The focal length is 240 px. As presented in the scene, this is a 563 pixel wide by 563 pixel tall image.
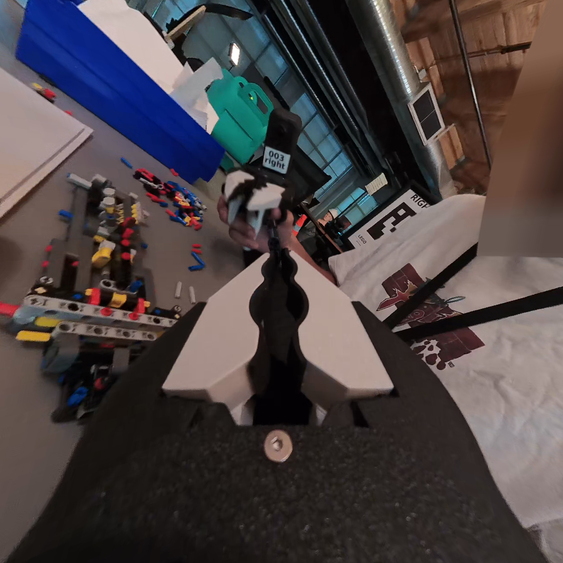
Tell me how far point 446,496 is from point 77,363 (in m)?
0.159

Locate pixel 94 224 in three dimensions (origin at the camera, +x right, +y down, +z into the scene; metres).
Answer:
(-0.158, -0.048, 0.199)

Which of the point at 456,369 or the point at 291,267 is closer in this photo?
the point at 291,267

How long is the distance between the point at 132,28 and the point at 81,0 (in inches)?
3.29

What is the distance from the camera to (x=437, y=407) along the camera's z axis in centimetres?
6.1

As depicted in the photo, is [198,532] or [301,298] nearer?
[198,532]

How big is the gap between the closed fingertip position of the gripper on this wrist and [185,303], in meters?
0.143

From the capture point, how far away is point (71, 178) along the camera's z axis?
218mm

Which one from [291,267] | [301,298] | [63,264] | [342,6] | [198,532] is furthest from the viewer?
[342,6]

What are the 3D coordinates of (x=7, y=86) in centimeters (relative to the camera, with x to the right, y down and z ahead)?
(-29.6, -21.0, 25.5)

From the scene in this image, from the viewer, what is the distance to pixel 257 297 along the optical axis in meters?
0.099

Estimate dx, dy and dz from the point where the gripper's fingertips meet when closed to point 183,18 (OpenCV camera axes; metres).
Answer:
(-0.441, -1.171, 0.913)

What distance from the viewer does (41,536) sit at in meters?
0.041

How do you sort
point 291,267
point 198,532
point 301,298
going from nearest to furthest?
point 198,532
point 301,298
point 291,267

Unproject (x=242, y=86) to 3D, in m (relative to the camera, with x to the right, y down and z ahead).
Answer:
(-0.188, -0.949, 1.149)

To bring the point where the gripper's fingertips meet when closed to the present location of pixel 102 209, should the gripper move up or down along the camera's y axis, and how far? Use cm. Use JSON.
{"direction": "up", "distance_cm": 5.4}

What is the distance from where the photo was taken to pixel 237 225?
346 mm

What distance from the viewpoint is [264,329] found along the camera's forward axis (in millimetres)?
302

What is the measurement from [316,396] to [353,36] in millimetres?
5567

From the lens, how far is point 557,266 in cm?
24.9

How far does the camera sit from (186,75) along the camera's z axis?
448 millimetres

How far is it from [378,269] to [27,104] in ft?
1.676

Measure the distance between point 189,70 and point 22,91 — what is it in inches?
10.80

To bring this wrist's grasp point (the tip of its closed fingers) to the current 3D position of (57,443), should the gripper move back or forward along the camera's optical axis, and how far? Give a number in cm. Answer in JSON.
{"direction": "back", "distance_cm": 3.8}

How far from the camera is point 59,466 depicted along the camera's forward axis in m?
0.110

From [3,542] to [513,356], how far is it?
364 millimetres
